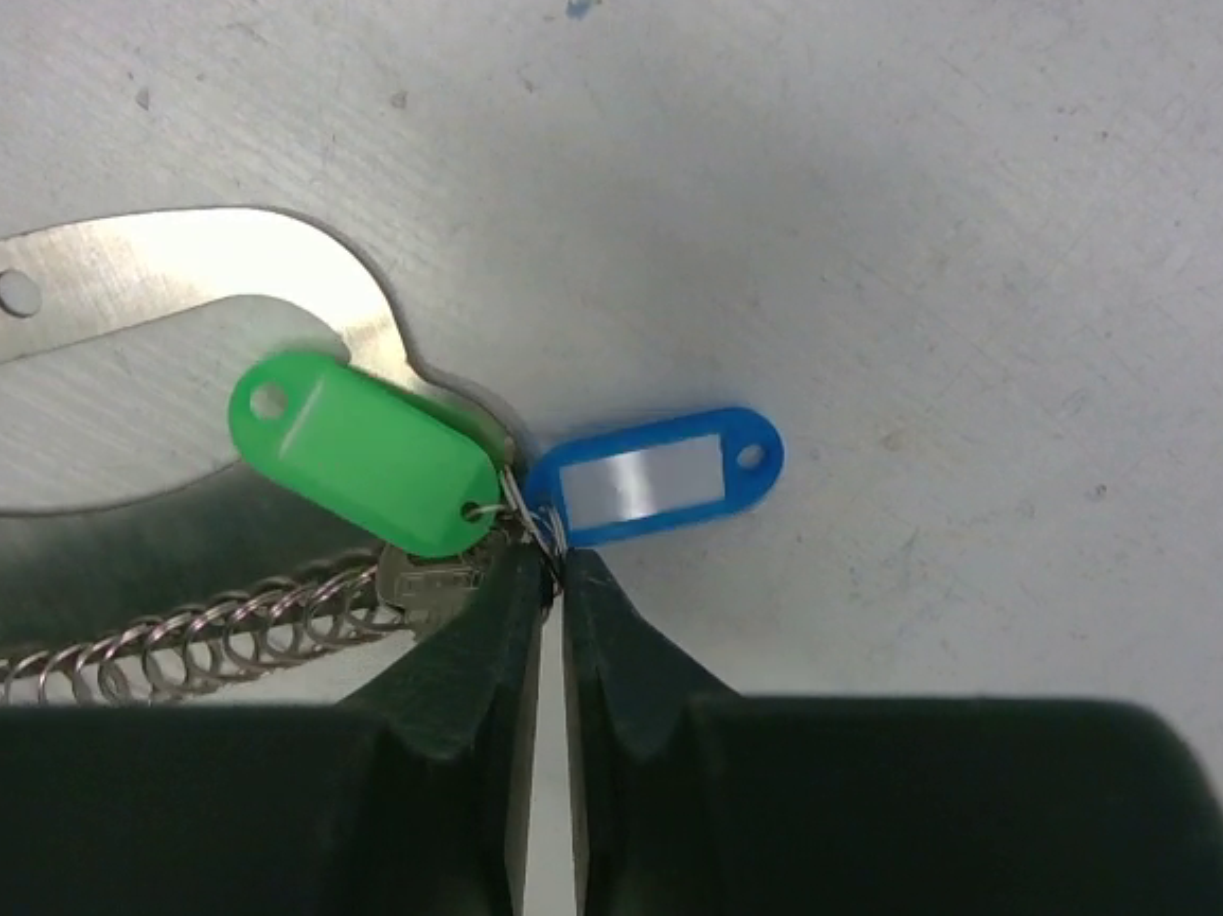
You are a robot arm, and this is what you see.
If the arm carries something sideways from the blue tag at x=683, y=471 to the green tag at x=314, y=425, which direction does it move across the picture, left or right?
Left
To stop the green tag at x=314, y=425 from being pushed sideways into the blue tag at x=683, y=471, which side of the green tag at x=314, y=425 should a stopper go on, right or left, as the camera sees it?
Right
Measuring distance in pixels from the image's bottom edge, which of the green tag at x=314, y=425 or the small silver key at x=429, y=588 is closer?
The small silver key
